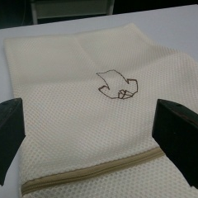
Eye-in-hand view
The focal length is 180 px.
**Distance of the bag at (103, 107) from the lens (centimeters)? Number only.**
24.4

**So how far away from us is pixel (82, 12) in this picture (centimeters)? Number only.**
165.3

**Checking: how far is pixel (21, 178) from my camera right now (centimeters)? Number only.**
16.2

